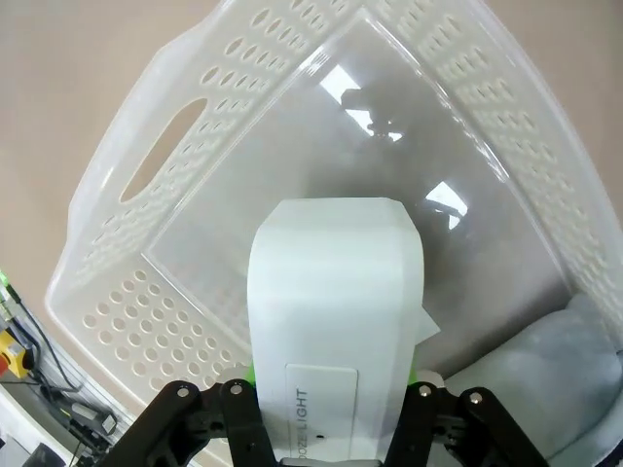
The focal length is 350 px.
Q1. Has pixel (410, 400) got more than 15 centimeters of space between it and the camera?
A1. no

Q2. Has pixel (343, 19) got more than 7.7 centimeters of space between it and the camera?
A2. yes

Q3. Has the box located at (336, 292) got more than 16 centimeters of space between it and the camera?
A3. no

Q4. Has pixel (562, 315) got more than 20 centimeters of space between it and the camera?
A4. no

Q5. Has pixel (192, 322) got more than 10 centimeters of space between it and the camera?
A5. yes

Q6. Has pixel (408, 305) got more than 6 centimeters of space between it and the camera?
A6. yes

